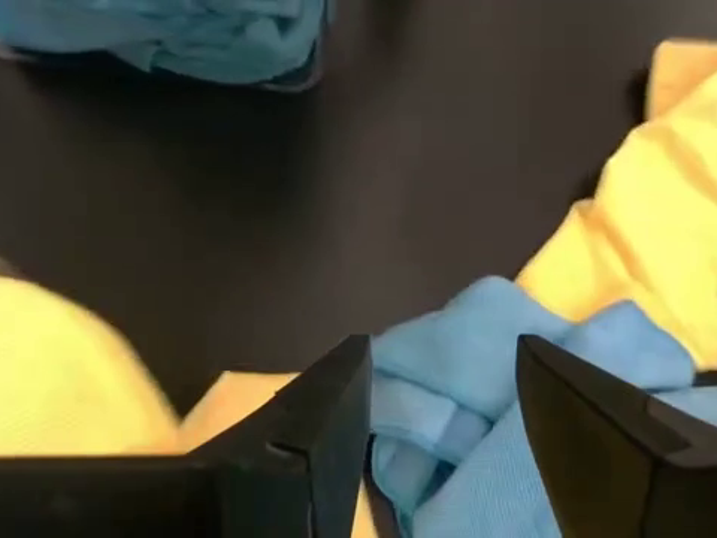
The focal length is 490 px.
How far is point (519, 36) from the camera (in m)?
0.416
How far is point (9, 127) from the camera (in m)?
0.302
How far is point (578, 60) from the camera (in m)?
0.420
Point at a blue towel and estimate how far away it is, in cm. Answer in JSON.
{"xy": [233, 42], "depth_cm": 29.2}
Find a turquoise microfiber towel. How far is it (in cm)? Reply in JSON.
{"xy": [451, 458], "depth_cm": 24.8}
